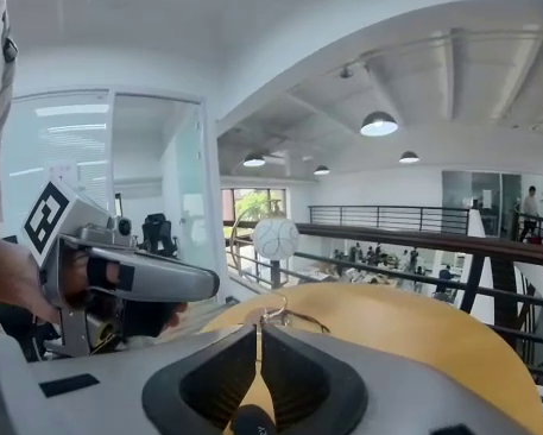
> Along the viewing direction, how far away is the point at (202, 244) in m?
Around 2.03 meters.
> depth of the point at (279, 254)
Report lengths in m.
Around 0.46 meters.
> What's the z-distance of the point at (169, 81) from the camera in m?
Around 1.48 meters.
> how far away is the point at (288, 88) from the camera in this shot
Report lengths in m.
Around 1.39 meters.
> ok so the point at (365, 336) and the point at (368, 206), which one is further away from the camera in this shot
The point at (368, 206).
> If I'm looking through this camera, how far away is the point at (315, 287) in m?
Around 0.79 meters.
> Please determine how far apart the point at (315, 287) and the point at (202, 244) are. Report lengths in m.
Around 1.61 meters.
